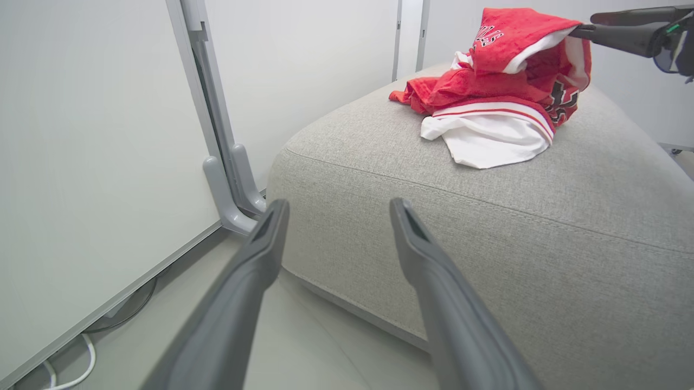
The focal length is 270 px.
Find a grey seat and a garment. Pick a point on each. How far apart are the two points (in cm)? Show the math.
Grey seat: pixel (562, 228), depth ≈ 23.5 cm
Garment: pixel (500, 102), depth ≈ 30.0 cm
Difference across the image ≈ 13.7 cm
Depth difference = 30.0 - 23.5 = 6.5 cm
Distance = √(difference across the image² + depth difference²) = √(13.7² + 6.5²) = 15.2 cm
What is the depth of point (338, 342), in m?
0.475
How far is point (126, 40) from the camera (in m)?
0.394
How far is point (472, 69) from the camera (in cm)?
31.5
